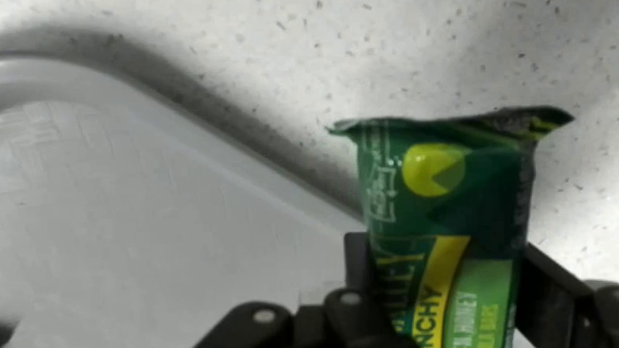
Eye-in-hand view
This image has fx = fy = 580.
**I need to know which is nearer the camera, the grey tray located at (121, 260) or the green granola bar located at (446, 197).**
the green granola bar

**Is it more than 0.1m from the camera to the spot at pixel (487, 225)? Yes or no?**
yes

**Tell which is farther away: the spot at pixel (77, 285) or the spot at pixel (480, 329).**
Looks like the spot at pixel (77, 285).

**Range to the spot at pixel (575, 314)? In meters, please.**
Somewhere near 0.123m.

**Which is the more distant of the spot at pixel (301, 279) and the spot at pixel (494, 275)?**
the spot at pixel (301, 279)

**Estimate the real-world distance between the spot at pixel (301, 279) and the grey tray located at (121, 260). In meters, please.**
Best guess: 0.076m.

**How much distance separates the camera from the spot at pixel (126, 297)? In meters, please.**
0.250m, roughly.

